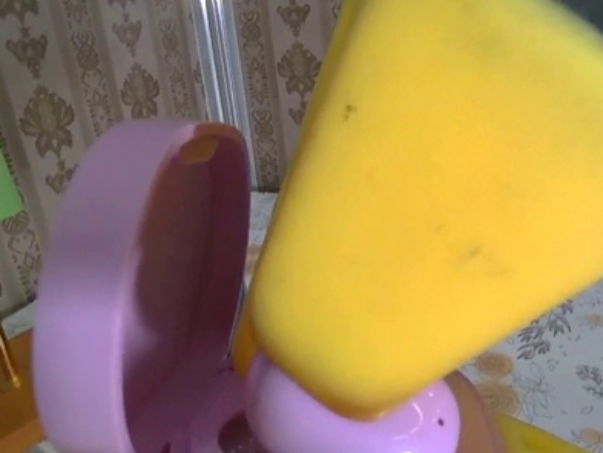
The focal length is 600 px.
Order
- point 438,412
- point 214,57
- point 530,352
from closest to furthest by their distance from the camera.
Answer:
point 438,412, point 530,352, point 214,57

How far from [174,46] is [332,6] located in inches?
8.30

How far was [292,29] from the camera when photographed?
79.2 cm

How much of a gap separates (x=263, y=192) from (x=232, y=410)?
84.7 cm

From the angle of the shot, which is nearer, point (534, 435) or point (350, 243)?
point (350, 243)

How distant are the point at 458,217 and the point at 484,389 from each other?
1.294ft

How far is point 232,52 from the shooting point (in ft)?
2.742

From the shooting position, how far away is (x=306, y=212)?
0.046 m

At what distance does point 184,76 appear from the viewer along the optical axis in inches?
31.92

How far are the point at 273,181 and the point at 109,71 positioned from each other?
11.51 inches

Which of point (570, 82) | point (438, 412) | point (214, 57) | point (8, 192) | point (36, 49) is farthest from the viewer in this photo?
point (214, 57)

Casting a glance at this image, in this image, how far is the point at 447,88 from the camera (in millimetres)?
42

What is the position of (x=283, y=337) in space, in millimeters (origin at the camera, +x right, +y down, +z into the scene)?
(-1, 9, 49)

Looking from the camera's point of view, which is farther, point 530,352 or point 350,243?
point 530,352

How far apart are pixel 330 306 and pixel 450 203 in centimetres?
1.2

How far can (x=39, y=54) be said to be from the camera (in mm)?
611

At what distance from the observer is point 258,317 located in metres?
0.050

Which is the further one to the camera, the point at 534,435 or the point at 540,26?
the point at 534,435

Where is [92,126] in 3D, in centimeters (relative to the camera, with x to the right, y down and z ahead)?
(-23.1, -11.1, 67.8)

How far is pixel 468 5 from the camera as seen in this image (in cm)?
4.1

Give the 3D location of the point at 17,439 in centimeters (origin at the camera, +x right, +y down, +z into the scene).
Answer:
(-18.5, 14.0, 39.6)

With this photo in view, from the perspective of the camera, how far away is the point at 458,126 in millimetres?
42

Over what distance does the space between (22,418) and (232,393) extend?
394 millimetres
